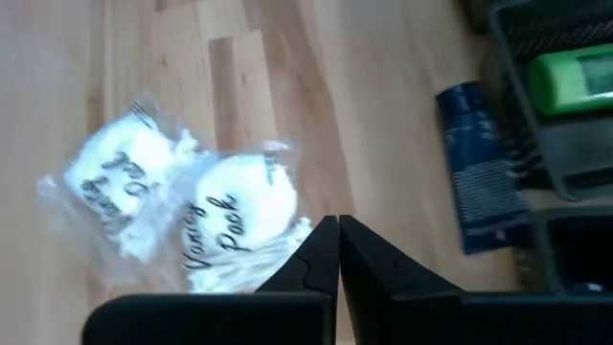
**How much does the dark blue packet measure along its longest side? Use a full sentence.**
The real-world length of the dark blue packet comes to approximately 9.9 cm.

**How far would I have to move to get from the dark blue packet at (494,216) to the green bottle at (571,75) in a straight line? Use a full sentence.**
From the dark blue packet at (494,216) to the green bottle at (571,75) it is 9.2 cm.

